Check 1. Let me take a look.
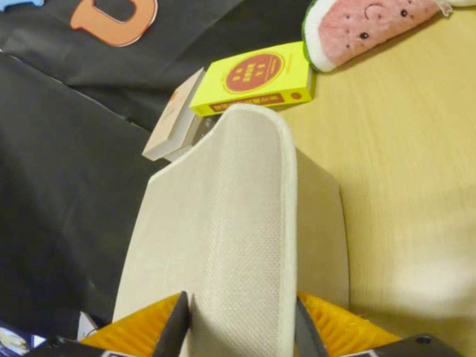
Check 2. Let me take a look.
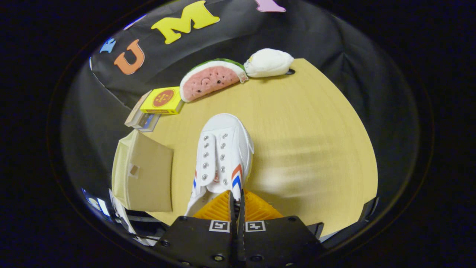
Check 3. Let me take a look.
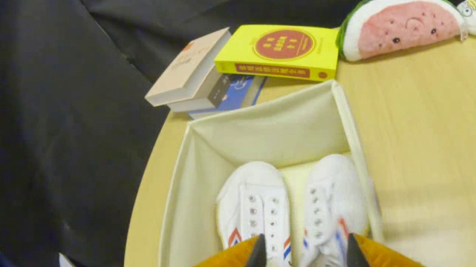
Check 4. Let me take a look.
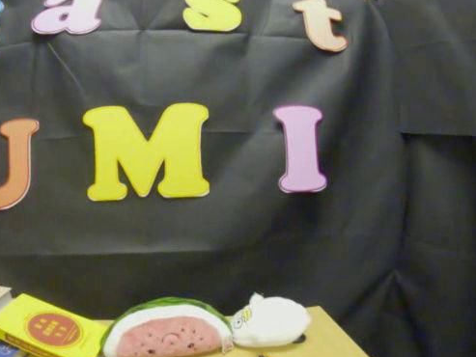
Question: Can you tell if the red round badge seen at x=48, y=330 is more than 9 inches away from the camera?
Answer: Yep

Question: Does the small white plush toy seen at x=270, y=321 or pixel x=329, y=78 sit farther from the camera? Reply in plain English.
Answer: Pixel x=329, y=78 is deeper.

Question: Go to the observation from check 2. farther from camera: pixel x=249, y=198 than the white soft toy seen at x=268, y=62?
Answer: Nope

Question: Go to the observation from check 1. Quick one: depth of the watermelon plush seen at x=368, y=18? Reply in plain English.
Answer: Looks like 12.2 inches.

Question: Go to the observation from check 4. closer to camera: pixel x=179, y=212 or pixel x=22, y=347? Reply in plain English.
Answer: It's pixel x=22, y=347.

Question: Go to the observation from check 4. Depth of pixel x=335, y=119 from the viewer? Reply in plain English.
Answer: Roughly 39.6 inches from the viewpoint.

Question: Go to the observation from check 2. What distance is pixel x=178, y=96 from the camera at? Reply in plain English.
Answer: About 19.5 inches.

